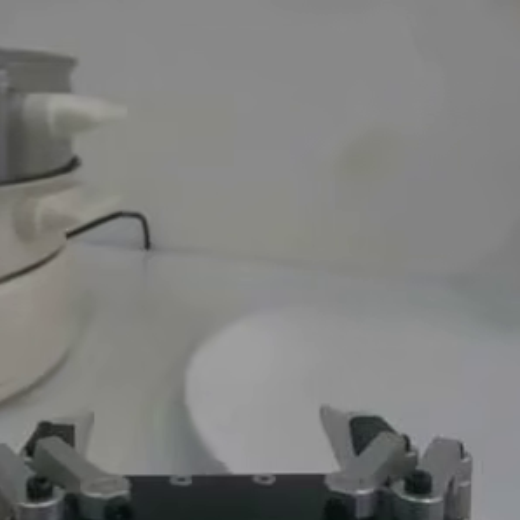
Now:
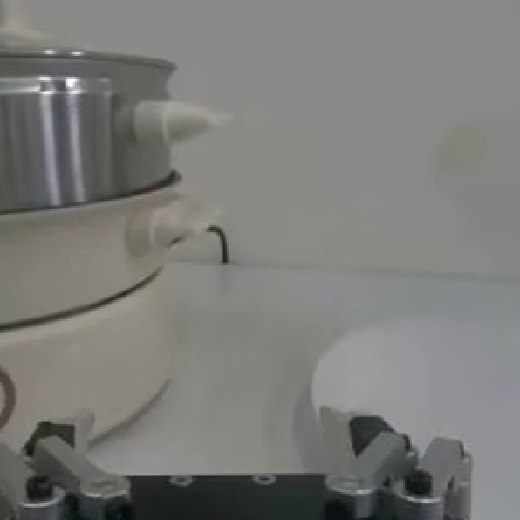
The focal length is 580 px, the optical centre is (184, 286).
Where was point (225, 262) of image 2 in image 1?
[145, 246]
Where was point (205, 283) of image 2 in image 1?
[110, 266]
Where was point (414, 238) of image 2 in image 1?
[316, 235]
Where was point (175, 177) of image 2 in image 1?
[75, 164]
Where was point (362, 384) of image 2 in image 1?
[239, 369]
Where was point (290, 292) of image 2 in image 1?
[196, 281]
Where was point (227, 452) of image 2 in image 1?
[106, 426]
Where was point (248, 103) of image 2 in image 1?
[167, 98]
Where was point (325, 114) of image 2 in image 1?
[239, 113]
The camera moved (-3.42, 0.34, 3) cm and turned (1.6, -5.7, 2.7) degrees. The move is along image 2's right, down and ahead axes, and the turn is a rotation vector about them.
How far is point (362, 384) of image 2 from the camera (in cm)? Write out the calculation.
Same point in image 1: (239, 369)
Lens distortion: small
With the camera's turn undone = (239, 369) rotated by (-1.6, 5.7, -2.7) degrees = (303, 383)
Disparity in x = 303 - 362 = -59 px
Pixels from centre = 303 - 184 = 119 px
Depth = (focal length * move right - pixels from centre * move ahead) / disparity = (580 * (-3.42) - 119 * 3) / (-59) = (-1983.6 - 357) / (-59) = -2340.6 / (-59) = 39.7 cm
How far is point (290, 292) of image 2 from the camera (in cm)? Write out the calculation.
Same point in image 1: (196, 281)
Lens distortion: small
With the camera's turn undone = (196, 281) rotated by (-1.6, 5.7, -2.7) degrees = (254, 295)
Disparity in x = 254 - 290 = -36 px
Pixels from centre = 254 - 184 = 70 px
Depth = (focal length * move right - pixels from centre * move ahead) / disparity = (580 * (-3.42) - 70 * 3) / (-36) = (-1983.6 - 210) / (-36) = -2193.6 / (-36) = 60.9 cm
